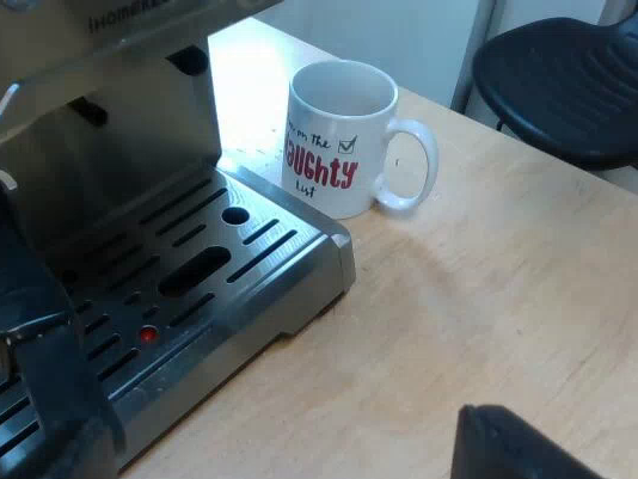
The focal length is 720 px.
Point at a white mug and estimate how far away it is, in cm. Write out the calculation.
Pixel: (344, 122)
Opposite edges: (360, 62), (360, 213)
Apparent size = 213 - 62 = 151 px
Physical size ≈ 11.5 cm
Distance from the camera = focal length · physical size / apparent size = 720 · 11.5 / 151 = 54.8 cm
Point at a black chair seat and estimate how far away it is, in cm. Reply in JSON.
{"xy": [557, 78], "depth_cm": 93.6}
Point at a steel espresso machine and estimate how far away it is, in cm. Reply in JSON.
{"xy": [84, 269], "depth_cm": 44.1}
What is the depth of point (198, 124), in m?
0.494
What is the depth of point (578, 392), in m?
0.468
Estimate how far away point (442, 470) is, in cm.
42.2
